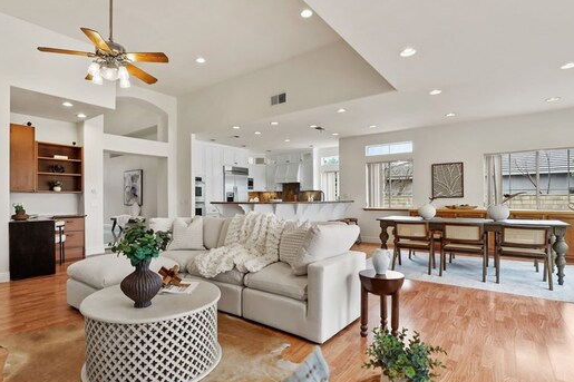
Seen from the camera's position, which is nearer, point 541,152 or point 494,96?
point 494,96

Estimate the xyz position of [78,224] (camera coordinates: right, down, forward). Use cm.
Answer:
(-394, 63, 543)

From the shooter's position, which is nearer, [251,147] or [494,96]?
[494,96]

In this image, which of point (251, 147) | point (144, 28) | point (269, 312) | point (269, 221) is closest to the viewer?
point (269, 312)

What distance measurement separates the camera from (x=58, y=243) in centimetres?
493

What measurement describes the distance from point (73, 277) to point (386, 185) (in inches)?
271

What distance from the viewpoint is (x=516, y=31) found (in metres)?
3.04

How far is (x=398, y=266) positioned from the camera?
499 centimetres

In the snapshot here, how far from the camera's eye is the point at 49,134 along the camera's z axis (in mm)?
5438

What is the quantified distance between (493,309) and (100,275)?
3.76 meters

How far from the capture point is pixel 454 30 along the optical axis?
9.81 feet

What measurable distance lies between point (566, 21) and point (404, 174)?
4854mm

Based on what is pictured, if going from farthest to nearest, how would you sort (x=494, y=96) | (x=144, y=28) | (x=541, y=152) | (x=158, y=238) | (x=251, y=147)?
(x=251, y=147), (x=541, y=152), (x=494, y=96), (x=144, y=28), (x=158, y=238)

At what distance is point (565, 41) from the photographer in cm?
328

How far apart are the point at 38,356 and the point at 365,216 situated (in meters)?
6.94

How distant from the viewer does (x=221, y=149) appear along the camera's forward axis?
8789mm

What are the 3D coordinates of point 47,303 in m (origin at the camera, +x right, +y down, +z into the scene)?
(-2.55, 1.20, 3.01)

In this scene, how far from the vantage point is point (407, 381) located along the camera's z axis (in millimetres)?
1155

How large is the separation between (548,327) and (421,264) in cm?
242

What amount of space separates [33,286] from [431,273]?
5366 mm

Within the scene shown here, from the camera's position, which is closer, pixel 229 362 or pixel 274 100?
pixel 229 362

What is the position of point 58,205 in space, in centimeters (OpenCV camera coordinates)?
(-440, 28, 551)

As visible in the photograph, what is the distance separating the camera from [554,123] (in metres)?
6.03
